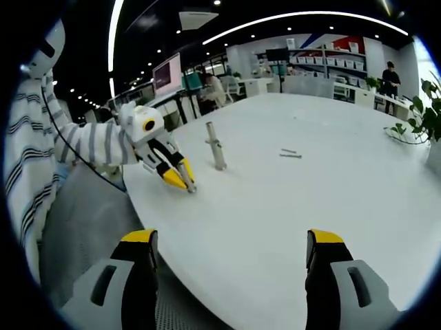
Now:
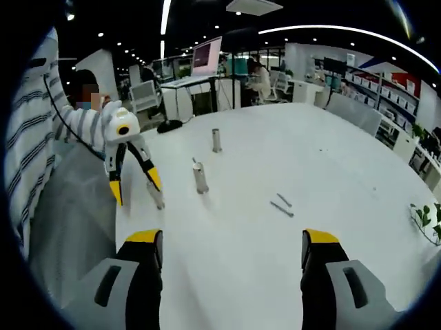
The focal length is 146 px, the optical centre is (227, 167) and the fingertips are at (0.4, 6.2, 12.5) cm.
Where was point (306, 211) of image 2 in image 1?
[308, 152]
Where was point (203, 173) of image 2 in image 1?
[221, 149]
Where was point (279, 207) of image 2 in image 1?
[288, 155]
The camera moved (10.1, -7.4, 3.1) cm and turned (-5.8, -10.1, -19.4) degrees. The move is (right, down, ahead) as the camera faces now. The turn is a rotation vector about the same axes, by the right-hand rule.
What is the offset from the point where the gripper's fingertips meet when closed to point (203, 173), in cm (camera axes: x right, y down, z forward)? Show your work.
Same point in image 1: (221, 149)
Lens distortion: small
With the camera's turn undone = (221, 149) rotated by (5.8, 10.1, 19.4) degrees = (256, 137)
Disparity in x = 256 - 203 = 53 px
Pixels from centre = 256 - 227 = 29 px
Depth = (focal length × move right - pixels from centre × move ahead) / disparity = (146 × 10.1 - 29 × 3.1) / 53 = (1474.6 - 89.9) / 53 = 1384.7 / 53 = 26.1 cm
Right of the camera = (x - centre x) × depth / focal length = (203 - 227) × 26.1 / 146 = -4.3 cm
Down from the camera = (y - centre y) × depth / focal length = (173 - 167) × 26.1 / 146 = 1.1 cm
Offset = (right, down, depth) - fingertips = (-4.3, 1.1, 26.1) - (0.4, 6.2, 12.5) = (-4.7, -5.1, 13.6) cm
Between the fingers? no
